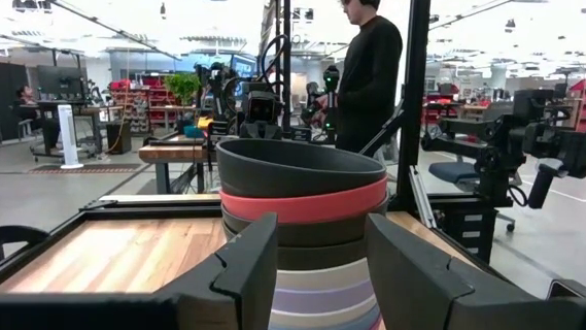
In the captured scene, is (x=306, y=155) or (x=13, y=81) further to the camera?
(x=13, y=81)

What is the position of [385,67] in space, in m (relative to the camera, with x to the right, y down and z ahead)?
(0.431, -0.452, 1.550)

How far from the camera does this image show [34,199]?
11.783 feet

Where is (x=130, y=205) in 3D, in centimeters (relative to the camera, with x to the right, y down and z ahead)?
(-38.7, 9.7, 79.3)

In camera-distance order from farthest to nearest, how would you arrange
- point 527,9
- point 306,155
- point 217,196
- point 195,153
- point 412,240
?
point 527,9
point 195,153
point 217,196
point 306,155
point 412,240

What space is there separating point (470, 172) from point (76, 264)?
3.30m

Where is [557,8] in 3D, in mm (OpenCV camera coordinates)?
(4006, -2360, 4995)

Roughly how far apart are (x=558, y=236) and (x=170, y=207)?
3422 millimetres

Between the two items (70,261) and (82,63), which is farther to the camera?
(82,63)

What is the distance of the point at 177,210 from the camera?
764mm

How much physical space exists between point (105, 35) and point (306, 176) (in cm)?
640.4

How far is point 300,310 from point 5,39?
23.444 ft

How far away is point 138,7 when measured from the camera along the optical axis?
5311mm

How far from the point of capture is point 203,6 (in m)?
5.31

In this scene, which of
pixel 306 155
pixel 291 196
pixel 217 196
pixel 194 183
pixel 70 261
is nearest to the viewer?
pixel 291 196

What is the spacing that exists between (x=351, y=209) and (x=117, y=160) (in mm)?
5844

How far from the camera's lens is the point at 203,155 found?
1.83 metres

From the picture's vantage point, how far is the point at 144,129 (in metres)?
5.69

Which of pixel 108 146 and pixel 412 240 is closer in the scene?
pixel 412 240

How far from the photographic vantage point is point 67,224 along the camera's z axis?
0.67 m

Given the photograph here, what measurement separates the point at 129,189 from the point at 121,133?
1.97 metres

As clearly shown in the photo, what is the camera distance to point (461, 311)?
5.3 centimetres

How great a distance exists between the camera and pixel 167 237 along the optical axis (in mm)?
651
